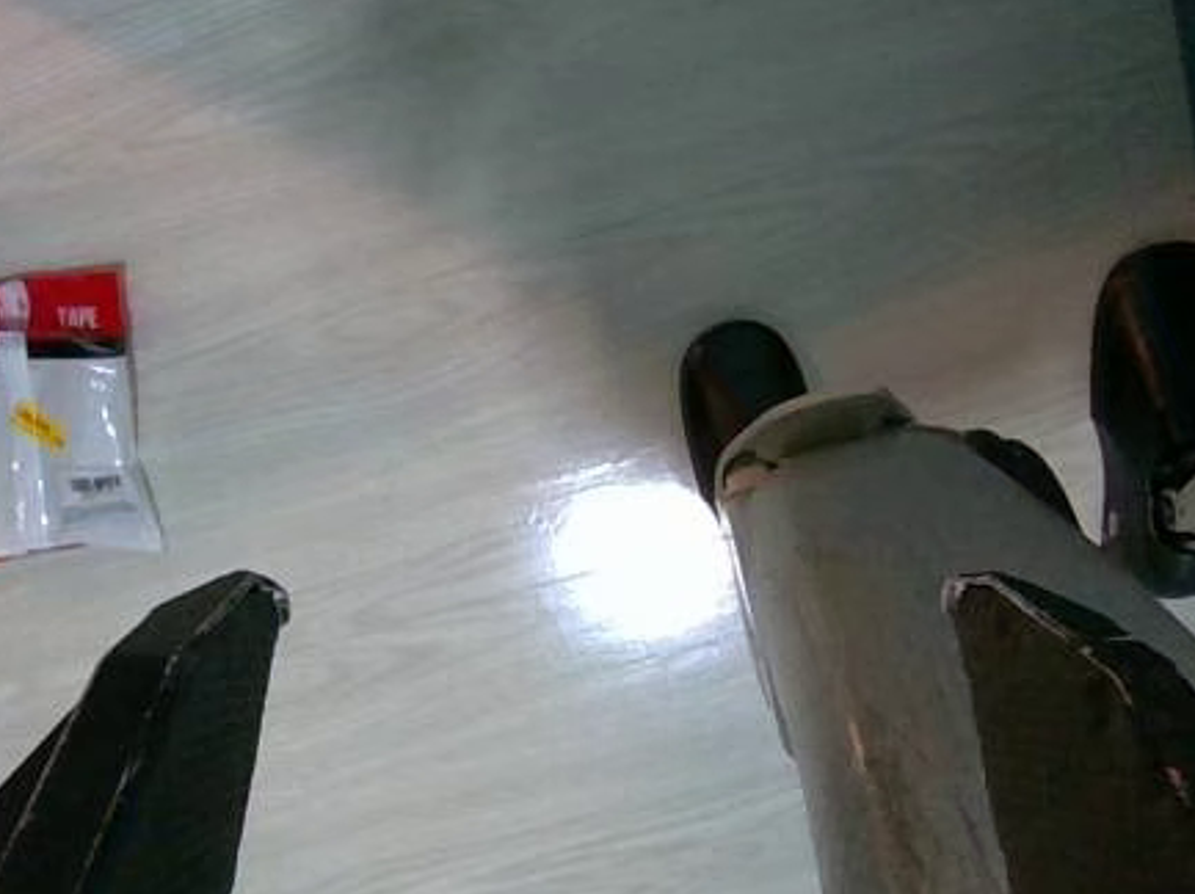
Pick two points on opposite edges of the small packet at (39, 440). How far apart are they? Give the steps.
Real size ≈ 15.5 cm
Edge pixels: (21, 277), (51, 549)
Size in pixels = √((51 - 21)² + (549 - 277)²) = 274 px
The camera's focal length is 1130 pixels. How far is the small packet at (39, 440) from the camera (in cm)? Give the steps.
Distance = focal length × real size / size in pixels = 1130 × 15.5 / 274 = 63.9 cm
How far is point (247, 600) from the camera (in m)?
0.103
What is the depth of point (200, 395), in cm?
62.5
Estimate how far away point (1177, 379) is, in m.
0.559
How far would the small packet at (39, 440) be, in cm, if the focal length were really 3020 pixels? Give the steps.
Distance = focal length × real size / size in pixels = 3020 × 15.5 / 274 = 170.8 cm
